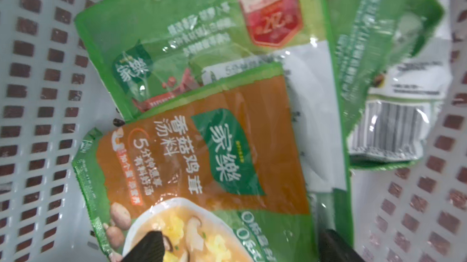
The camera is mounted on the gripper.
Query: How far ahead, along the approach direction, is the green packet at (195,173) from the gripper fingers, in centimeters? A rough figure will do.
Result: 3 cm
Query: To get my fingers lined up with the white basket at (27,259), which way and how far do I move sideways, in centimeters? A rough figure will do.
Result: 14 cm left
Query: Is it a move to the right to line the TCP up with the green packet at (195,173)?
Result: nope
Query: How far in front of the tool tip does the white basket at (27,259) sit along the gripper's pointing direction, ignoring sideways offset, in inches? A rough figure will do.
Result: 1 in
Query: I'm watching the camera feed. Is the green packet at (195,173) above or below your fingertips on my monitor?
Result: above
